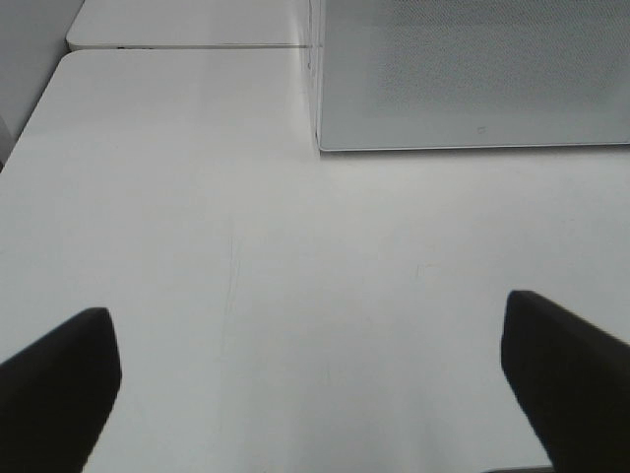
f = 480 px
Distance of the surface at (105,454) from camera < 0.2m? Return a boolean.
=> False
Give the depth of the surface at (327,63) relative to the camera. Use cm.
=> The surface at (327,63) sits 46.4cm from the camera.
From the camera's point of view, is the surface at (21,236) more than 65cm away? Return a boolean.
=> False
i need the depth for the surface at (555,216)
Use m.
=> The depth of the surface at (555,216) is 0.498m.
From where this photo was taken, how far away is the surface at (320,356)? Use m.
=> The camera sees the surface at (320,356) at a depth of 0.397m.
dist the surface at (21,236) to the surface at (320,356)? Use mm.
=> Going straight from the surface at (21,236) to the surface at (320,356) covers 318mm.
